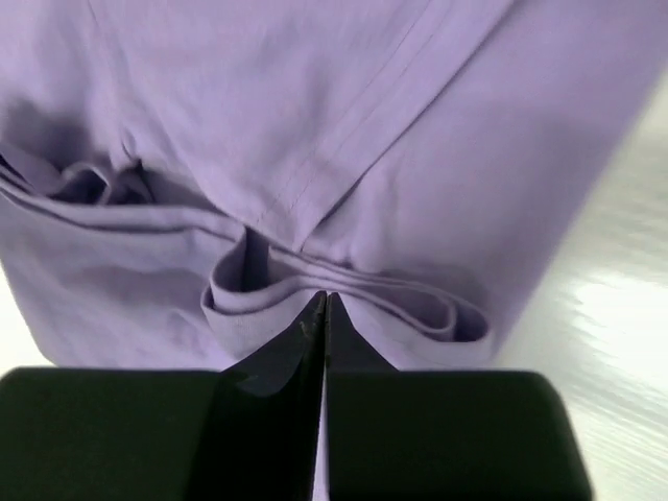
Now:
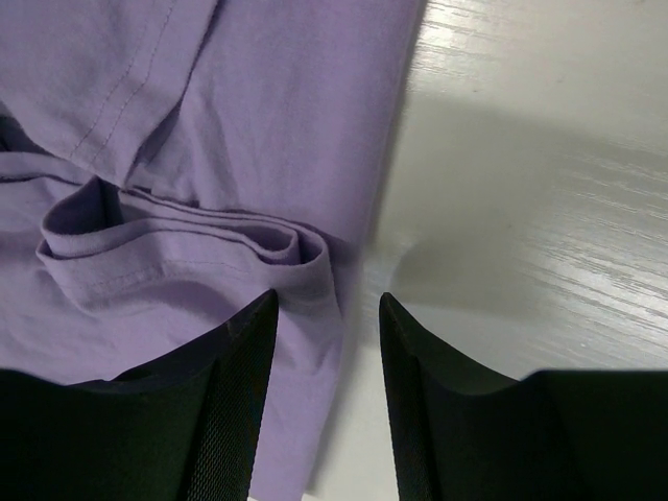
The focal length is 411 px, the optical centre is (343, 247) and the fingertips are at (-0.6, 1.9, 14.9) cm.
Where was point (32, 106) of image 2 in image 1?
[225, 177]
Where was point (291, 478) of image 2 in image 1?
out of view
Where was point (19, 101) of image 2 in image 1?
[210, 170]
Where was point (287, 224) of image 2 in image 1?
[446, 295]
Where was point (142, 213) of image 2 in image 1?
[293, 270]
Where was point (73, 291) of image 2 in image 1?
[231, 343]
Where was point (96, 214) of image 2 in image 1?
[240, 264]
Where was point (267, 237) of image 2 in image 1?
[426, 312]
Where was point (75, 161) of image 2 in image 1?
[260, 227]
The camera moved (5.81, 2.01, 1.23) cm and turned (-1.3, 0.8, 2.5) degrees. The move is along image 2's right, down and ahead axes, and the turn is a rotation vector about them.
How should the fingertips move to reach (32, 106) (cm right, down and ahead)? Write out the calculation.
Match in image 1: (225, 177)
Lens distortion: small
Without the rotation = (225, 177) rotated by (1.3, -0.8, -2.5) degrees = (215, 172)
Shift in x = 215 - 32 = 183 px
Pixels from centre = 215 - 343 = -128 px
Depth = (focal length * move right - pixels from centre * move ahead) / shift = (411 * 5.81 - (-128) * 1.23) / 183 = (2387.91 - (-157.44)) / 183 = 2545.35 / 183 = 13.9 cm
Right of the camera ≈ -10.7 cm
Down from the camera ≈ -4.8 cm
Offset = (right, down, depth) - fingertips = (-10.7, -4.8, 13.9) - (-0.6, 1.9, 14.9) = (-10.1, -6.7, -1.0) cm
Would the fingertips close on that exact spot? no
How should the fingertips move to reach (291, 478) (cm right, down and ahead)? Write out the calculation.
Match in image 1: out of view, so can't triangulate
Estimated depth ≈ 22.1 cm
Right of the camera ≈ -2.8 cm
Down from the camera ≈ 12.6 cm
Offset = (right, down, depth) - fingertips = (-2.8, 12.6, 22.1) - (-0.6, 1.9, 14.9) = (-2.2, 10.7, 7.2) cm
Would the fingertips close on that exact spot? no
